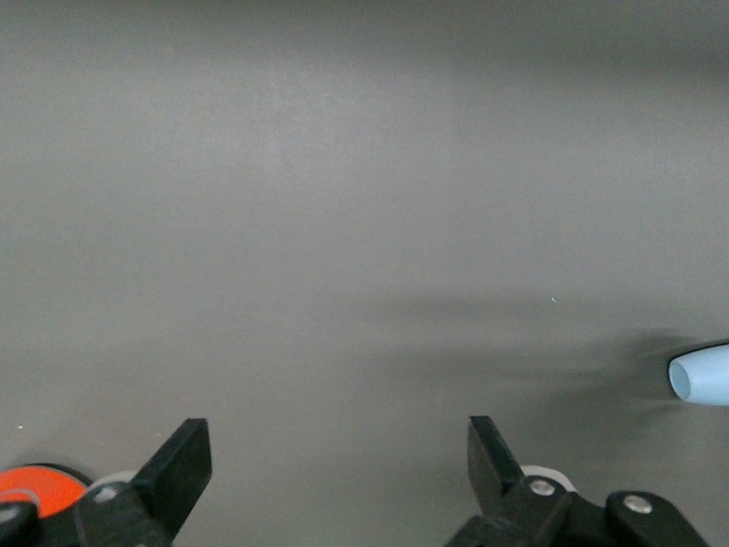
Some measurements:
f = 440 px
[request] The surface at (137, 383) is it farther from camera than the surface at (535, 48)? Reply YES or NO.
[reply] YES
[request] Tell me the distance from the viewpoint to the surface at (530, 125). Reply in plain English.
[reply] Its depth is about 517 mm.
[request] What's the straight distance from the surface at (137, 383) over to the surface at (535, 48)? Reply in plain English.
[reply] I get 644 mm.
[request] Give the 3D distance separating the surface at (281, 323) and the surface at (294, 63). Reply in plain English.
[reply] Looks like 311 mm.
